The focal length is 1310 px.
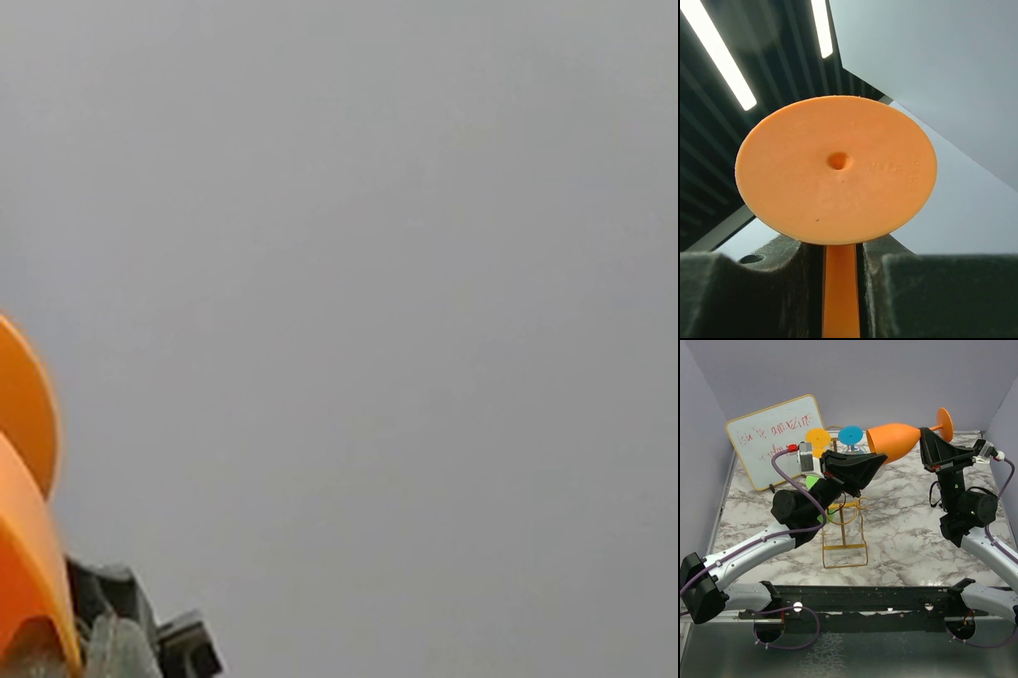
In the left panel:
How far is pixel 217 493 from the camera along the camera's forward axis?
0.706m

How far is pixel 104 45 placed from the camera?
725 mm

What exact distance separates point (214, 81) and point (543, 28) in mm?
174

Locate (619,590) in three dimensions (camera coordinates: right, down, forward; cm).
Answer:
(14.6, 13.3, 70.3)

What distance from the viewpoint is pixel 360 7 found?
2.380 feet

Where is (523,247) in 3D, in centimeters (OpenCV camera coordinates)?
(9.4, -4.6, 71.6)

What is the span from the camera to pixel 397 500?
70.6 cm

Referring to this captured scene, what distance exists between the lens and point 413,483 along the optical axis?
2.318 feet

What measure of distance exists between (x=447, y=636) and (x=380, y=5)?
0.338m

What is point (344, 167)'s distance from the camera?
0.719 metres

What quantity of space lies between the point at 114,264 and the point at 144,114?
0.083 meters

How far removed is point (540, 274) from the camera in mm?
715

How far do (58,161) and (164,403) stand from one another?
147mm

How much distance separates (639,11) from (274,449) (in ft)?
0.970

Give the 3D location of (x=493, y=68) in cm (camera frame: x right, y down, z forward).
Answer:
(7.8, -14.0, 72.3)

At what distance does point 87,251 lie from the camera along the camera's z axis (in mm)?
716

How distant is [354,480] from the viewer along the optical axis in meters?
0.707

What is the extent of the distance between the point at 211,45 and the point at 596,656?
387mm
